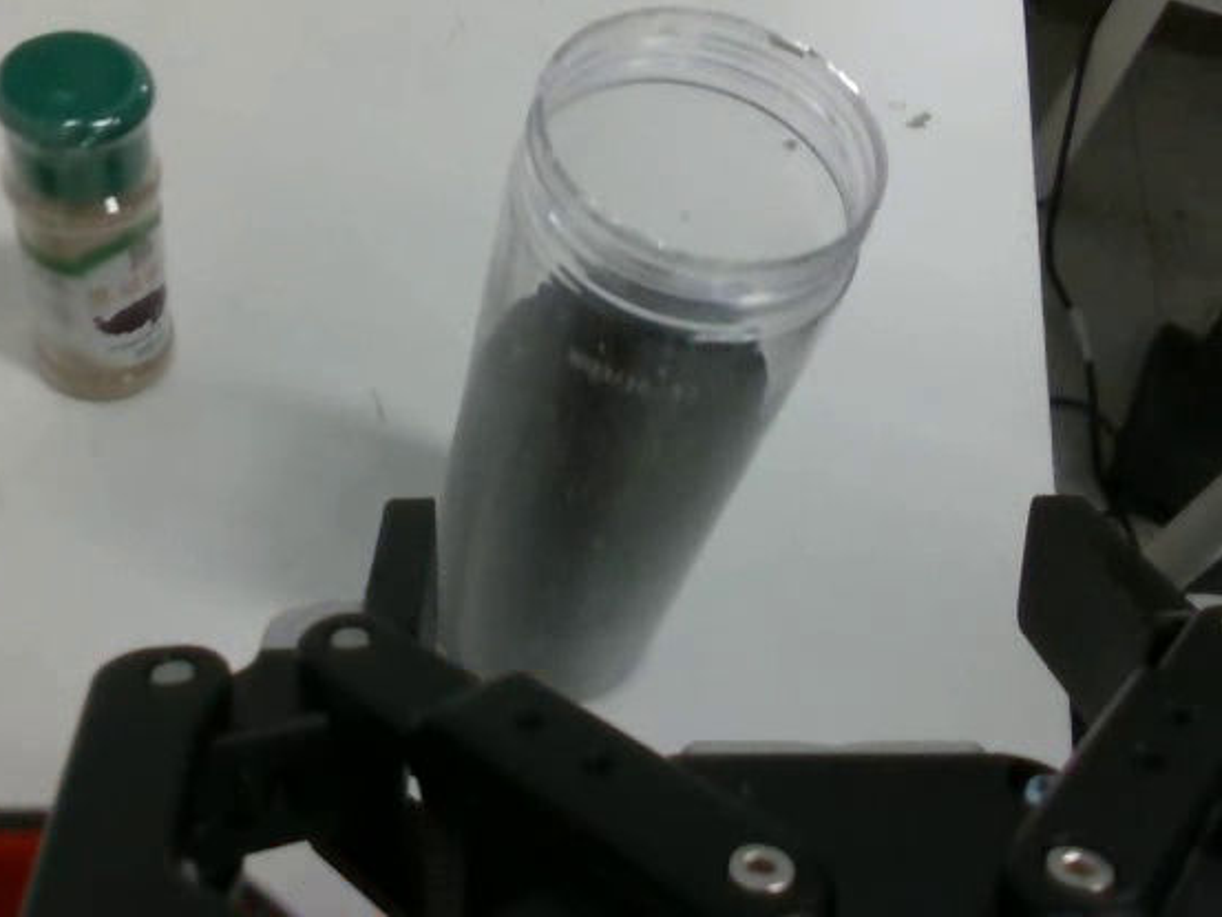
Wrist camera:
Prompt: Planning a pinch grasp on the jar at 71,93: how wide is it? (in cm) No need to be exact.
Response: It measures about 3 centimetres.

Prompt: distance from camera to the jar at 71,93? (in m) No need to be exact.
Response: It's roughly 0.31 metres from the lens.

